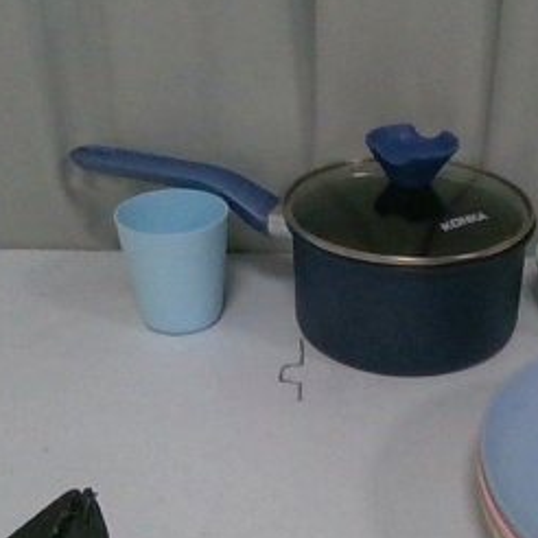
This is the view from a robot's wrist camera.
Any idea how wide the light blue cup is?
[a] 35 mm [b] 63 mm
[b]
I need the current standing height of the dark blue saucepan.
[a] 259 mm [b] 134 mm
[b]
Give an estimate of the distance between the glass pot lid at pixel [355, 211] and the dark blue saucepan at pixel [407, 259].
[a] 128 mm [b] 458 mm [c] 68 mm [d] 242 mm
[c]
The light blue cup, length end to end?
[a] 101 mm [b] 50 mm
[a]
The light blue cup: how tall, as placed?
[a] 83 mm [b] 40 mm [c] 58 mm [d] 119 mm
[a]
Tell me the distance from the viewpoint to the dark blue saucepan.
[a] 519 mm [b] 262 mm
[a]
